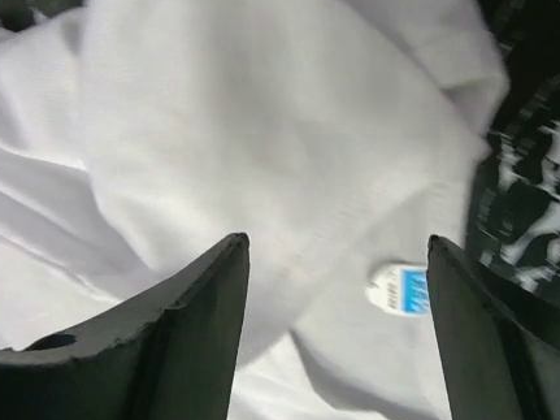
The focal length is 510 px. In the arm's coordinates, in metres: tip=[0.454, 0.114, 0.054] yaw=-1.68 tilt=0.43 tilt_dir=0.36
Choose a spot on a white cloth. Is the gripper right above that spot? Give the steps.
White cloth: at (276, 70)
Going straight down, the gripper lands at: (356, 187)
Gap right in the image ≈ -0.024 m
Gap up in the image ≈ 0.044 m
Image right, in the arm's axes = (cos(yaw), sin(yaw)) = (cos(-1.68), sin(-1.68)) = (-0.109, -0.994)
Image up, in the arm's axes = (-sin(yaw), cos(yaw)) = (0.994, -0.109)
Move = gap right × image right + gap up × image up = -0.024 × (-0.109, -0.994) + 0.044 × (0.994, -0.109) = (0.046, 0.019) m
Target = tip + move = (0.454, 0.114) + (0.046, 0.019) = (0.500, 0.133) m
Distance to move = √(0.046² + 0.019²) = 0.050 m
Lined up (within 0.02 m)? 0.050 ≥ 0.02, so no
